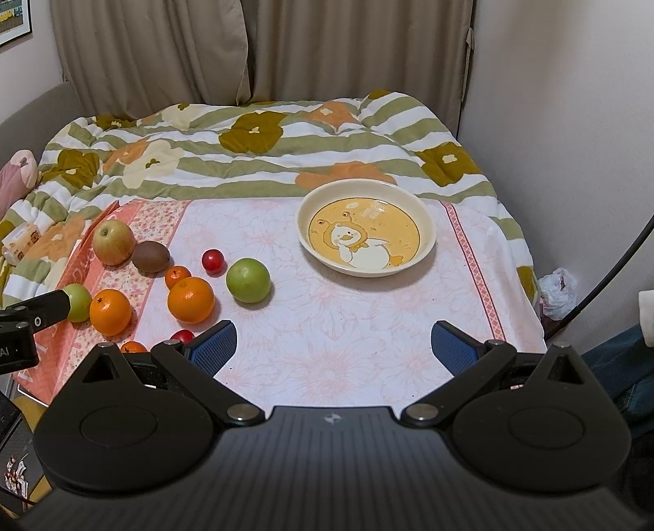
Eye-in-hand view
From where this photo was taken, how far away is the cream bowl @ (366,227)?
Approx. 451 mm
Which is farther away in this picture, the white bag @ (558,292) or point (338,268)?
The white bag @ (558,292)
Which is the more faraway one, point (213,291) or point (201,309)?
Point (213,291)
Guess how far point (475,70) is from the lens.
Approx. 1122 mm
how about point (514,95), is it farther than 500 mm from the camera
Yes
Out of point (299,248) and point (249,180), which one is the farther away?
Point (249,180)
